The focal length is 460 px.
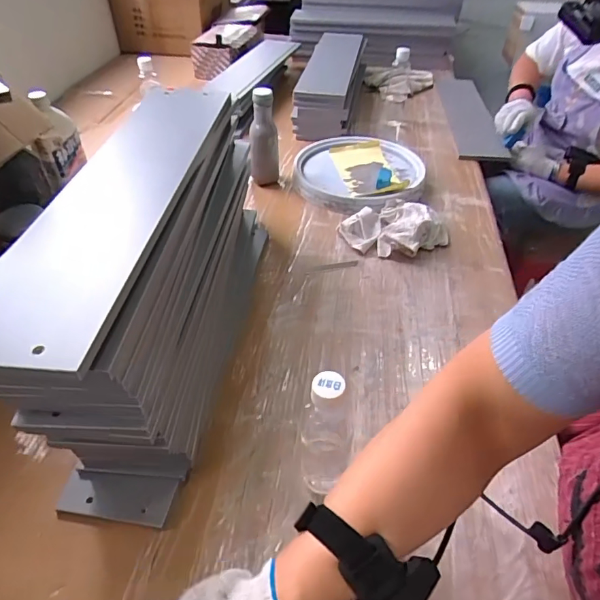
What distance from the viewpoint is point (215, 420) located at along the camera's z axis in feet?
2.031

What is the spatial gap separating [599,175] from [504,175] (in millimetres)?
238

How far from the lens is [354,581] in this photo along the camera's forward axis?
12.06 inches

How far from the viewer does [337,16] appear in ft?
5.941

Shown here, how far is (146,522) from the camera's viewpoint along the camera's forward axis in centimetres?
51.2

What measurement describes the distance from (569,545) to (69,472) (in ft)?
1.764

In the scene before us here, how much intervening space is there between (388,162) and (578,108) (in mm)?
529

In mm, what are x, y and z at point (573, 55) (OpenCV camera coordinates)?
(722, -645, 1213)

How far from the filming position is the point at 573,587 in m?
0.407

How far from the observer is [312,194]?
1.034 meters

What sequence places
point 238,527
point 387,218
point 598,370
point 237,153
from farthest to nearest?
1. point 387,218
2. point 237,153
3. point 238,527
4. point 598,370

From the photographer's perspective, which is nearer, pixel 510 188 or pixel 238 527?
pixel 238 527

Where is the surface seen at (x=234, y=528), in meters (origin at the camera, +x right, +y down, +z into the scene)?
(-0.073, 0.255, 0.513)

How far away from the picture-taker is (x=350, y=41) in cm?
171.8

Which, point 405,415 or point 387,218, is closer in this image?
point 405,415

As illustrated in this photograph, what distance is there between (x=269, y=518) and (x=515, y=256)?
1347 mm

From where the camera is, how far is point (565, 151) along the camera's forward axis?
126.1 centimetres

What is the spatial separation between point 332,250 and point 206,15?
2055mm

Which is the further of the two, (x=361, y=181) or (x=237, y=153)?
(x=361, y=181)

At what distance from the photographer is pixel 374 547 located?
31.0cm

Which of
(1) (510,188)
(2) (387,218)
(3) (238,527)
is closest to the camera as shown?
(3) (238,527)

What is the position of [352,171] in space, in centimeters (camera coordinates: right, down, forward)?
(12.8, -31.1, 111.6)

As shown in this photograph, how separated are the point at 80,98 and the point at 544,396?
1750 mm
